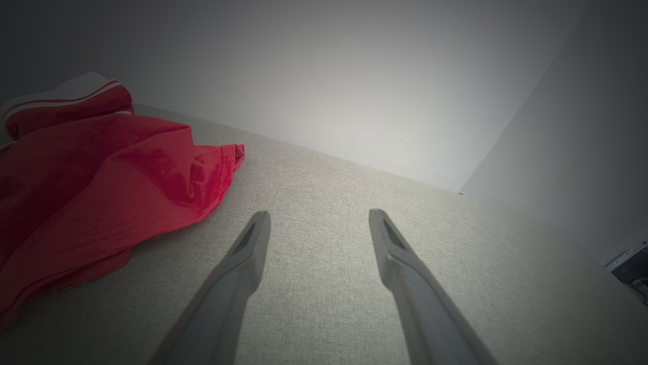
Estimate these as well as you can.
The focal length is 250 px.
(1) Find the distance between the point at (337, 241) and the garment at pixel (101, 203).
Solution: ~214 millimeters
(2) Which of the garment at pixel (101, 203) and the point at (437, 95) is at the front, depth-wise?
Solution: The garment at pixel (101, 203) is closest.
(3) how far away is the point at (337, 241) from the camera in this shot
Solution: Estimated at 278 millimeters.
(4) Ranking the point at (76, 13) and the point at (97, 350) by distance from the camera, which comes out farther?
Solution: Looks like the point at (76, 13).
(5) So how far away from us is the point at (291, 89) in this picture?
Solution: Maybe 600 millimeters.
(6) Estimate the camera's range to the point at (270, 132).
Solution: Estimated at 648 millimeters.
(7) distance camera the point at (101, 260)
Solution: 177 millimeters from the camera.
